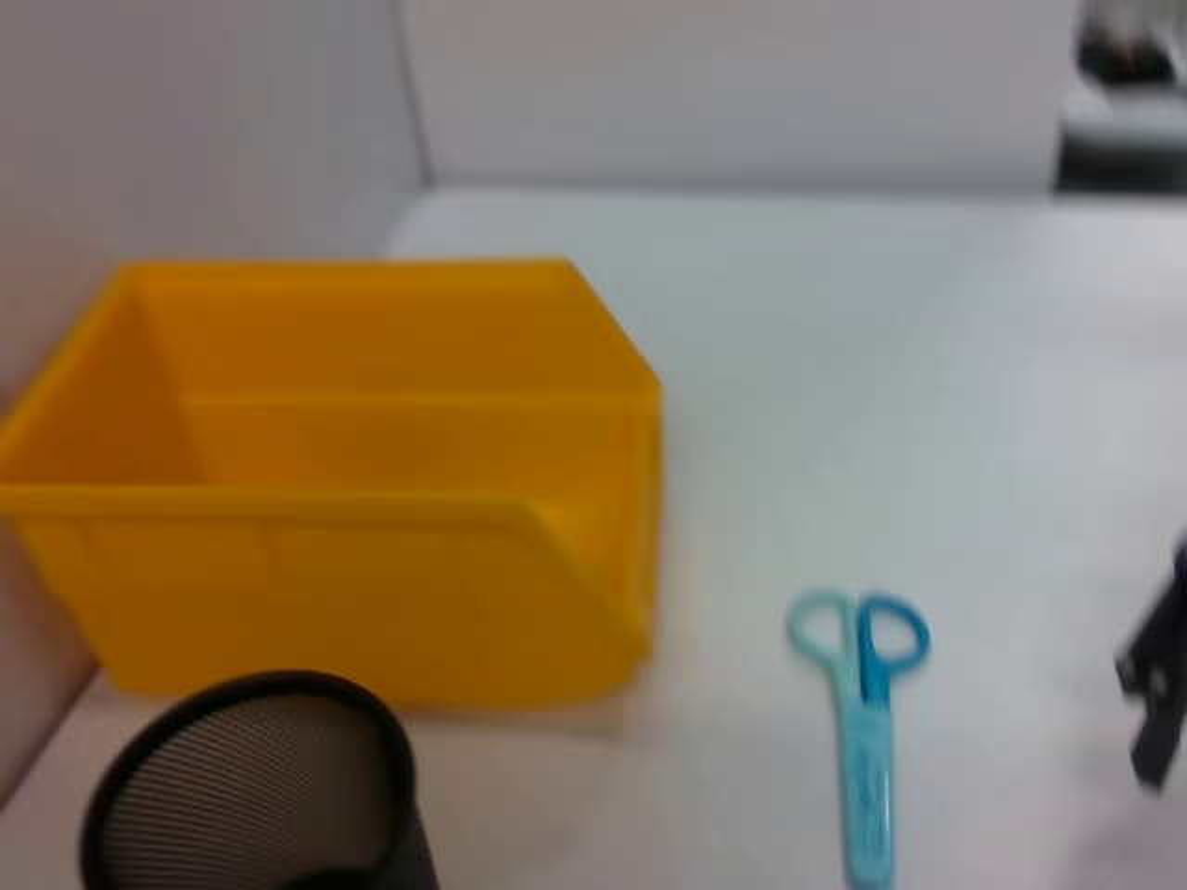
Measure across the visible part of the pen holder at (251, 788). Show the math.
Physical size ≈ 8.2 cm
Edges: (101, 780), (414, 780)
Size in the image = 414 - 101 = 313 px
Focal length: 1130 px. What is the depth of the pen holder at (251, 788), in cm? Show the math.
Distance = focal length × physical size / size in the image = 1130 × 8.2 / 313 = 29.6 cm
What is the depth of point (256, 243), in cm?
56.5
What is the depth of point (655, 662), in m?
0.445
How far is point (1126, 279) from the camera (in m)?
0.623
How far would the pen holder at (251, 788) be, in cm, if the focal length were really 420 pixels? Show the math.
Distance = focal length × physical size / size in the image = 420 × 8.2 / 313 = 11.0 cm
